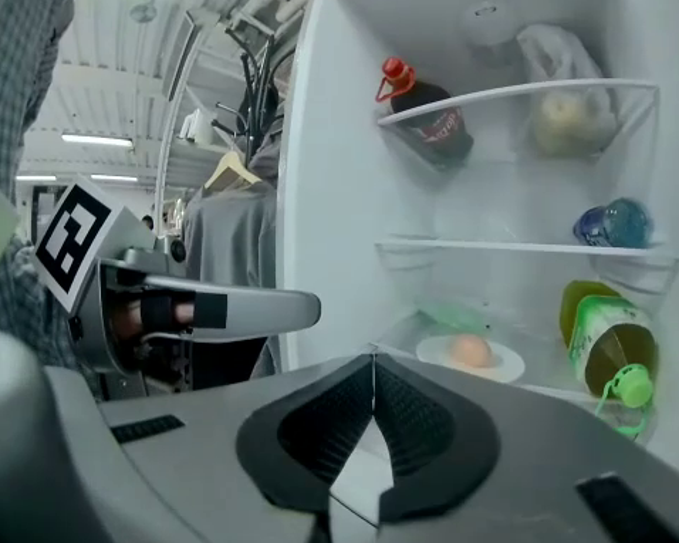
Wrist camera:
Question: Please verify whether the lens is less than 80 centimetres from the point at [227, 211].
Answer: yes

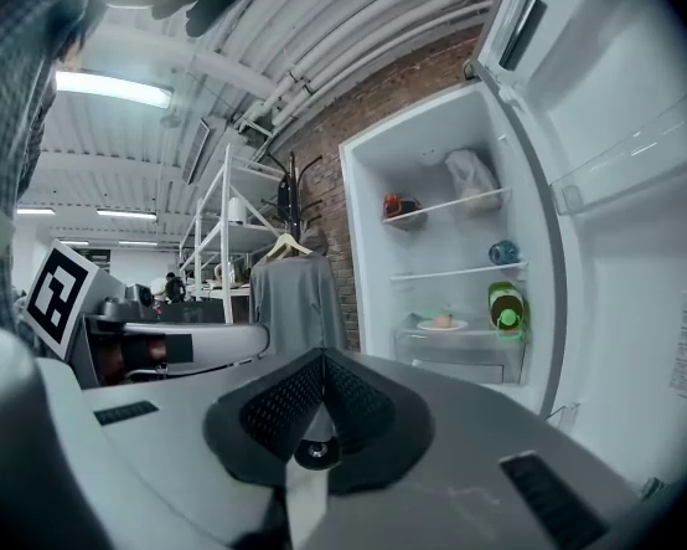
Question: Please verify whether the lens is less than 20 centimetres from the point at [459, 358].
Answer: no

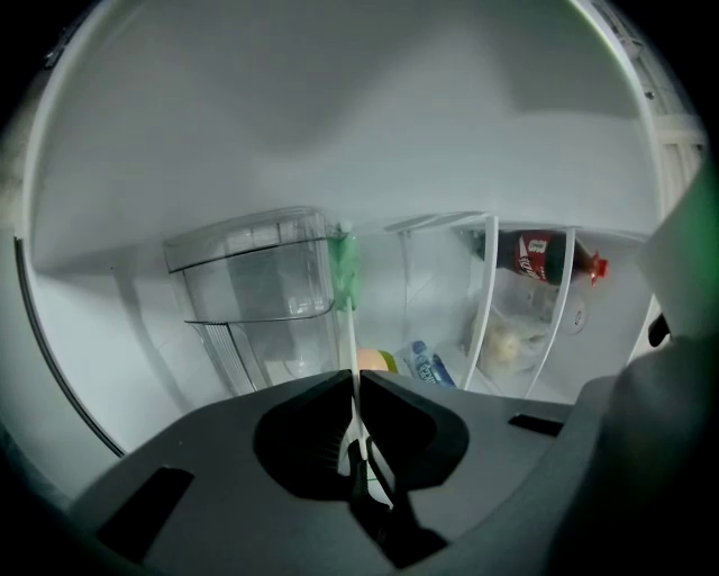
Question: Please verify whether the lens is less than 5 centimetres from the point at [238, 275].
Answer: no

